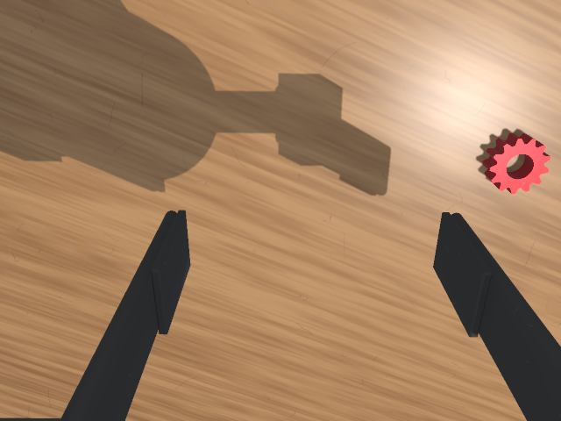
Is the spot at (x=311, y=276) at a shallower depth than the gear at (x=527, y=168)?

No

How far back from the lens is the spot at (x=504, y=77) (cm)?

18.1 centimeters or so.

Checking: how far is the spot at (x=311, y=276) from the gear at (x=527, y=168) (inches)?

approx 4.0 inches

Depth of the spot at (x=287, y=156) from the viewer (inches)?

Roughly 7.7 inches.

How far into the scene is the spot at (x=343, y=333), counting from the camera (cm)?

The spot at (x=343, y=333) sits about 23.3 centimeters away.

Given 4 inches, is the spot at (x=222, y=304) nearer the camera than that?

No

